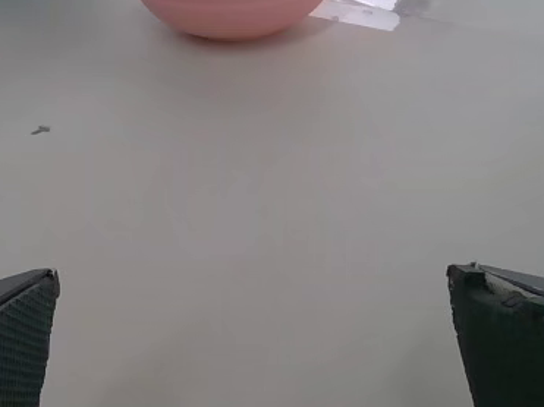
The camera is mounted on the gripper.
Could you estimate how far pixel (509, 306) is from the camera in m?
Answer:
about 0.086 meters
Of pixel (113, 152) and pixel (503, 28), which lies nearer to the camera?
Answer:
pixel (113, 152)
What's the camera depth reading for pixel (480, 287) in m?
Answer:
about 0.097 meters
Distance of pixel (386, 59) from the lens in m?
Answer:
about 0.312 meters
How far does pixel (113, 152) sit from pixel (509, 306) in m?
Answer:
about 0.191 meters
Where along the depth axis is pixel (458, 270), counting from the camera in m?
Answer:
about 0.103 meters
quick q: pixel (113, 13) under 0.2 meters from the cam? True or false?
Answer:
false
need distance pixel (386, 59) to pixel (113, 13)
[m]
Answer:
about 0.178 meters
